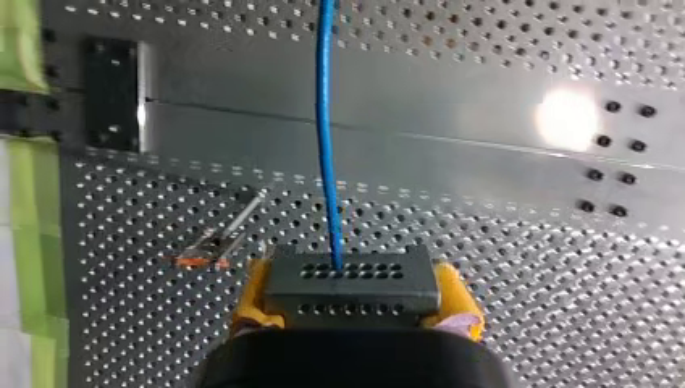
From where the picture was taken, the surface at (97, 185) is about 47.3 cm away.
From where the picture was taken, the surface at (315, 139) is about 44.8 cm away.
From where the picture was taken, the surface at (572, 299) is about 47.6 cm away.
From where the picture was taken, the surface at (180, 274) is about 49.5 cm away.
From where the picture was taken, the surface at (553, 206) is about 45.1 cm away.
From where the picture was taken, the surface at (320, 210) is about 46.7 cm away.
